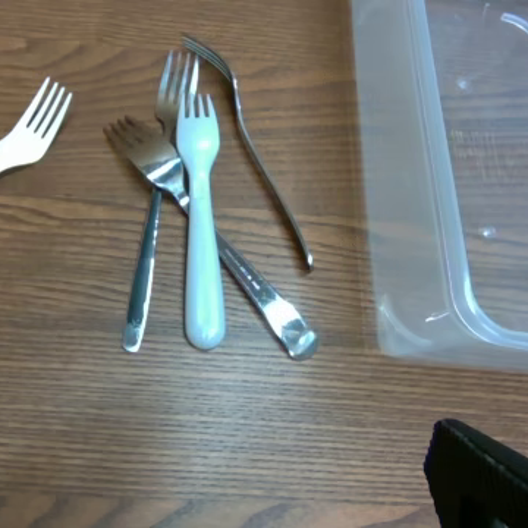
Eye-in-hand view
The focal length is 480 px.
If the thin metal handle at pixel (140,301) were pushed sideways toward the image's nearest edge, would it go left or right?

Left.

In image coordinates where y increases downward, which object has the bigger y value: the white plastic fork at pixel (198,129) or the metal fork at pixel (191,43)?

The white plastic fork.

